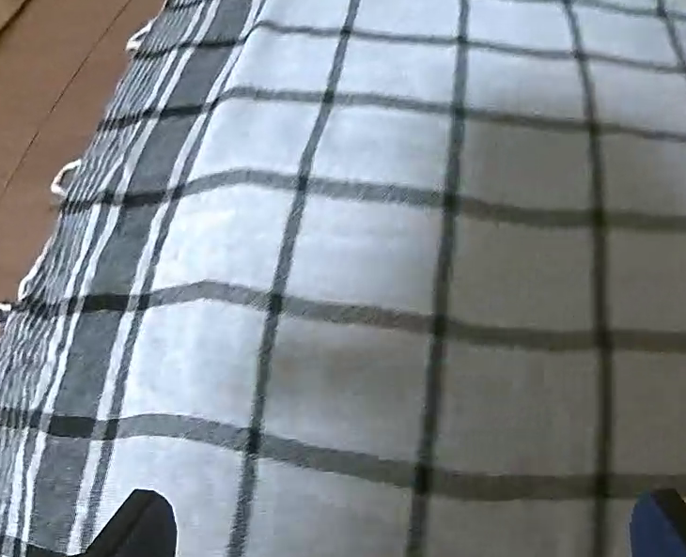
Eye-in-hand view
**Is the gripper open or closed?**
The gripper is open.

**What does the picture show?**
A white fabric with dark grid lines and a striped border lies over a brown surface, with two dark gripper tips at the bottom edge.

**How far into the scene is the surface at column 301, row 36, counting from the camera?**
approx. 290 mm

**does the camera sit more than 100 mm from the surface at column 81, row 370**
yes

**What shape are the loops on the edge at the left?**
They are small and curved.

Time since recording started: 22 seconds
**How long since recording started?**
It has been 22 seconds since recording started.

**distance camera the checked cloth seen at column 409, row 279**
approx. 212 mm

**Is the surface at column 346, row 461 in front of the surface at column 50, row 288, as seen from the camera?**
yes

